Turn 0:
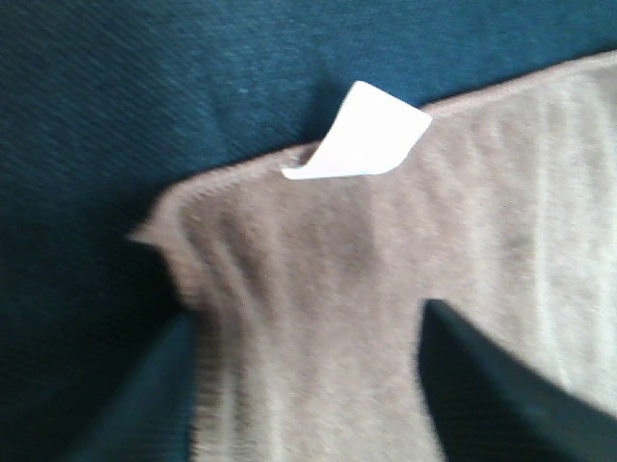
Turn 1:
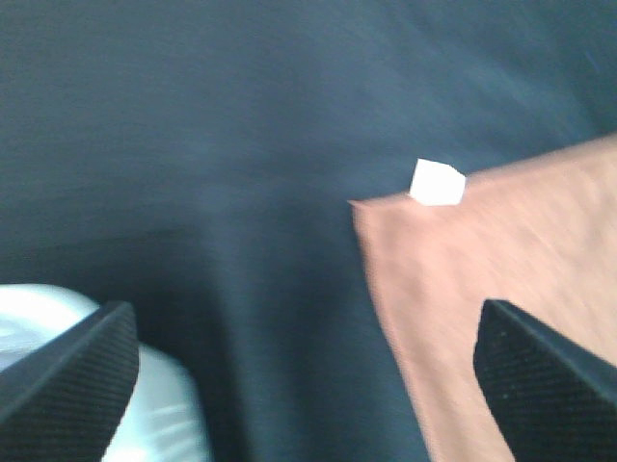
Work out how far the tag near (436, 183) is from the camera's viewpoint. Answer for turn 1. about 0.416 m
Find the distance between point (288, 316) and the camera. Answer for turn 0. about 0.128 m
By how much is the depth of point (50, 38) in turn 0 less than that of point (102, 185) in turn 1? 0.318 m
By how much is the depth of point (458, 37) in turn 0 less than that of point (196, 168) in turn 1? 0.272 m
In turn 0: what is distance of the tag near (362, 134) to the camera about 0.127 m
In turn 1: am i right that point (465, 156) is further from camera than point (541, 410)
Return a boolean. true
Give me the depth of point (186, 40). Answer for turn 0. about 0.110 m
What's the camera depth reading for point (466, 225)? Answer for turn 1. about 0.406 m
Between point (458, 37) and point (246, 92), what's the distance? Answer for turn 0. about 0.074 m
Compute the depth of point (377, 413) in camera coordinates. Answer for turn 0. about 0.145 m
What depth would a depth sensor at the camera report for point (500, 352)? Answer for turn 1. about 0.108 m
